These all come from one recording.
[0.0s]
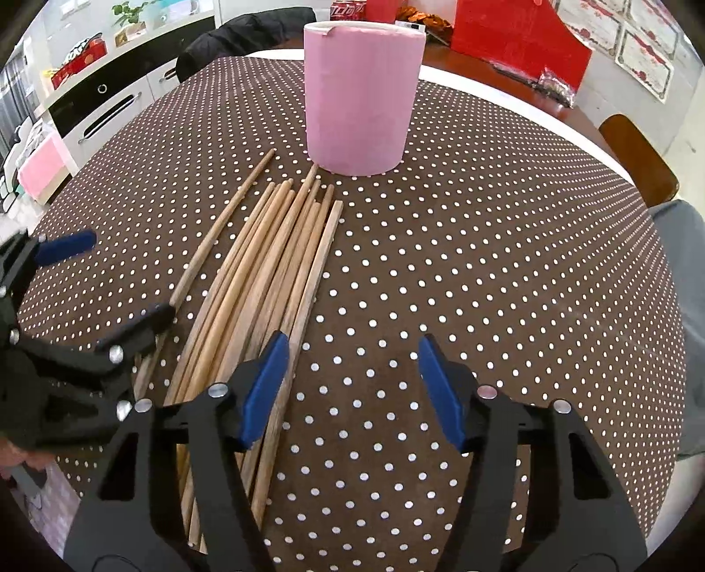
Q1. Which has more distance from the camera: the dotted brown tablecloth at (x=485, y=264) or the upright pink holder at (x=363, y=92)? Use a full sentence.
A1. Of the pair the upright pink holder at (x=363, y=92) and the dotted brown tablecloth at (x=485, y=264), the one farther out is the dotted brown tablecloth.

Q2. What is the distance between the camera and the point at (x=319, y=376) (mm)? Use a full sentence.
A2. The scene depth at the point at (x=319, y=376) is 123 mm.

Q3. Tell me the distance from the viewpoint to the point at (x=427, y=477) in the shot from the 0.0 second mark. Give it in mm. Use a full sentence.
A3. The estimated depth of the point at (x=427, y=477) in the shot from the 0.0 second mark from the camera is 98 mm.

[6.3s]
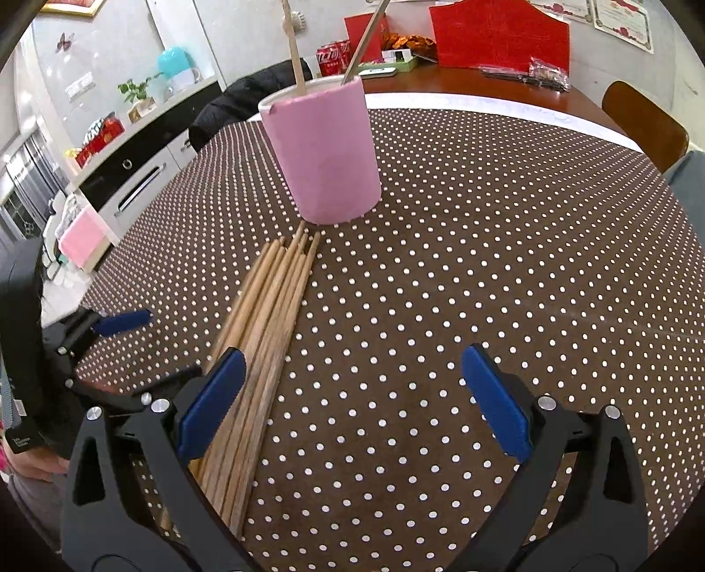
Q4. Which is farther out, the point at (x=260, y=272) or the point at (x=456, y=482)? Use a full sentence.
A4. For the point at (x=260, y=272) versus the point at (x=456, y=482), the deeper object is the point at (x=260, y=272).

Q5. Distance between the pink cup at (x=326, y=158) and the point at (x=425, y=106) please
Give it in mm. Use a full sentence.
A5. Taking depth into account, the pink cup at (x=326, y=158) and the point at (x=425, y=106) are 290 mm apart.

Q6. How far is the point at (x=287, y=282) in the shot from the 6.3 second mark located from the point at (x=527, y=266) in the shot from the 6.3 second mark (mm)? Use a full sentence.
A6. The distance of the point at (x=287, y=282) in the shot from the 6.3 second mark from the point at (x=527, y=266) in the shot from the 6.3 second mark is about 173 mm.

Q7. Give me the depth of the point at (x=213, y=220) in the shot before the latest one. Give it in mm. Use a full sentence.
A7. The camera is separated from the point at (x=213, y=220) in the shot before the latest one by 169 mm.

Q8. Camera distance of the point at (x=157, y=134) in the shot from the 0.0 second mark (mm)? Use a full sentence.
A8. Seen from the camera, the point at (x=157, y=134) in the shot from the 0.0 second mark lies at a depth of 236 mm.

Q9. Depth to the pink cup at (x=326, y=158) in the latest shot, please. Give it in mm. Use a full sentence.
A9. Looking through the camera, the pink cup at (x=326, y=158) in the latest shot is about 183 mm away.

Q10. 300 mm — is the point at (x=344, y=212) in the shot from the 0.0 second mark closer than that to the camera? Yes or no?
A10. Yes.

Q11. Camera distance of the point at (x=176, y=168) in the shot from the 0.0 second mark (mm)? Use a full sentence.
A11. The point at (x=176, y=168) in the shot from the 0.0 second mark lies at roughly 202 mm from the camera.

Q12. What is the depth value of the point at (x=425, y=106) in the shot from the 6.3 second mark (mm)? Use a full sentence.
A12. From the look of it, the point at (x=425, y=106) in the shot from the 6.3 second mark is 367 mm from the camera.

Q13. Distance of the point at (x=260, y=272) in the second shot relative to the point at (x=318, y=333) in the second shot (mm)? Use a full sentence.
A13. The Euclidean distance from the point at (x=318, y=333) in the second shot to the point at (x=260, y=272) in the second shot measures 74 mm.

